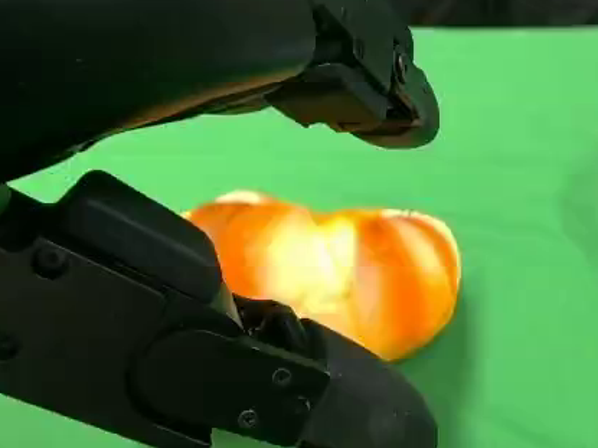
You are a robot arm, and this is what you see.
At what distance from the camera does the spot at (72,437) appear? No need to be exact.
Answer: 183 mm
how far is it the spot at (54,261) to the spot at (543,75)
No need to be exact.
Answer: 393 mm
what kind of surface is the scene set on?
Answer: It's a plain, bright green surface.
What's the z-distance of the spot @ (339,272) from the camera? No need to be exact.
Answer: 163 mm
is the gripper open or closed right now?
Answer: It's open, with a clear gap between the two fingertips.
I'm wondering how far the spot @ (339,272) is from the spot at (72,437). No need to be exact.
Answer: 101 mm
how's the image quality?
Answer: Blurry, with a blown-out bright patch near the middle.
